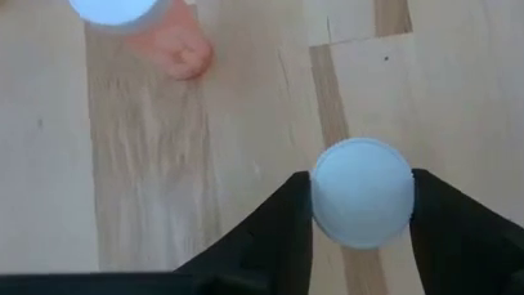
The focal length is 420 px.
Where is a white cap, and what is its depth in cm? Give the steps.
Location: (361, 175)
Opposite edges: (362, 138), (362, 247)
Apparent span = 247 - 138 = 109 px
Physical span ≈ 2.6 cm
Distance from the camera = focal length · physical span / apparent span = 420 · 2.6 / 109 = 10.0 cm
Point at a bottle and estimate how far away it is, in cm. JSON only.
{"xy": [126, 1], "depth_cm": 10.9}
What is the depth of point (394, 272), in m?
0.159
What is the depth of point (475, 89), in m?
0.172
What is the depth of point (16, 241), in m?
0.157
